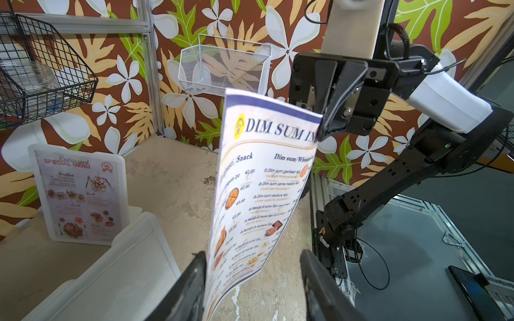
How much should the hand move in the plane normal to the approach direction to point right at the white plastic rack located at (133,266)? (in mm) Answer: 185 millimetres left, 172 millimetres down
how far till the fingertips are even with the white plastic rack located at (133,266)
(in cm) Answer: approx. 11.2 centimetres
